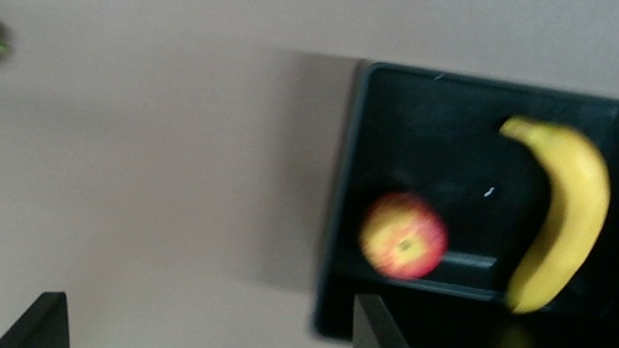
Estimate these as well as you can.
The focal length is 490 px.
How far would my fingertips travel in a straight line to get to the apple in inches? about 11.7 inches
How far does the camera sit from the banana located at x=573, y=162 in inches? about 16.6 inches
The banana — left of the gripper or not? Yes or no? no
in the cam frame, jaws up or down toward the banana up
